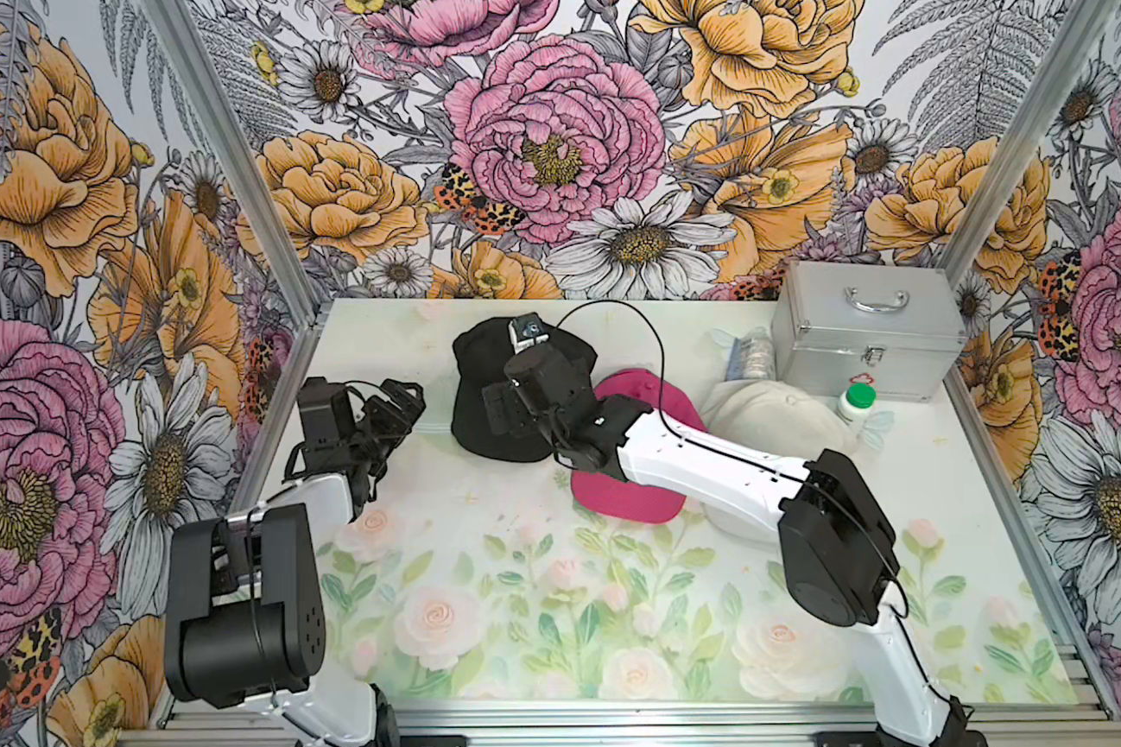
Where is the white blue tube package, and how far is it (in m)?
(752, 357), 1.135 m
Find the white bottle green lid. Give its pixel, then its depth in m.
(858, 400), 0.982 m
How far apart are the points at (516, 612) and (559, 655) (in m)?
0.080
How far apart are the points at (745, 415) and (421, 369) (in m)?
0.560
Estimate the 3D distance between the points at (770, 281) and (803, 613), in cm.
77.7
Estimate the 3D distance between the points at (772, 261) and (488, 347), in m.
0.552
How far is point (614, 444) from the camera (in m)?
0.646
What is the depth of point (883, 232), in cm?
115.9
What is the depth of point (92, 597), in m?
0.740
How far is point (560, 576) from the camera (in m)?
0.910
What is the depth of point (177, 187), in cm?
89.5
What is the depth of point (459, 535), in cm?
94.4
